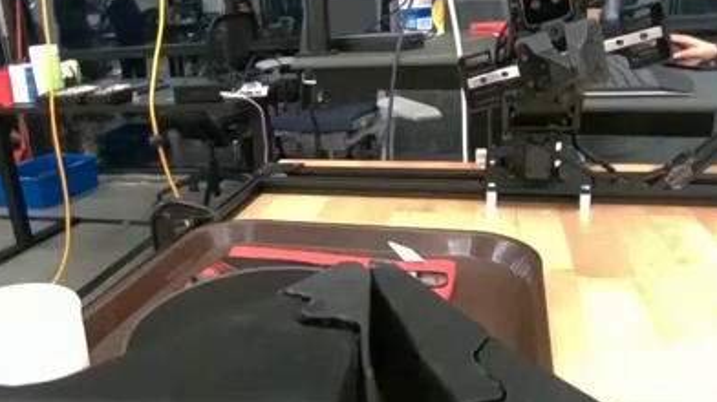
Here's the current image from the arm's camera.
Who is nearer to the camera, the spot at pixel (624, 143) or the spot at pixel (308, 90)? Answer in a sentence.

Of the spot at pixel (624, 143) and the spot at pixel (308, 90), the camera is closer to the spot at pixel (624, 143).

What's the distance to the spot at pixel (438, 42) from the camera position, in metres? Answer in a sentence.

From the lens, the spot at pixel (438, 42) is about 1.189 m away.

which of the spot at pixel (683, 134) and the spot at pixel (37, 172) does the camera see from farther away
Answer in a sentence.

Of the spot at pixel (683, 134) and the spot at pixel (37, 172), the one farther from the camera is the spot at pixel (37, 172).

